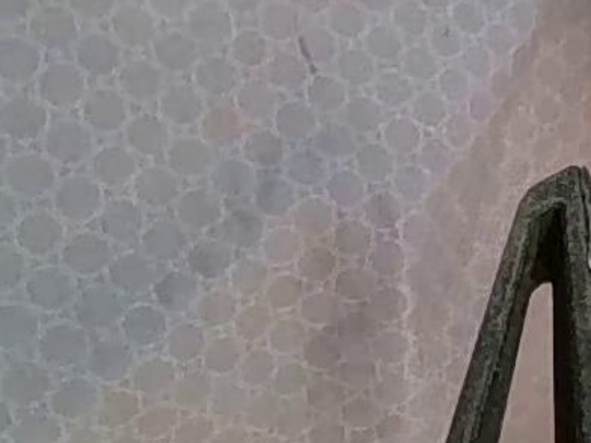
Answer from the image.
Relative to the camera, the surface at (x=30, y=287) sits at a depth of 16.9 cm.
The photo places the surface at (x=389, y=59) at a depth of 19.4 cm.
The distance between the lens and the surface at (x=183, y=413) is 18.7 cm.
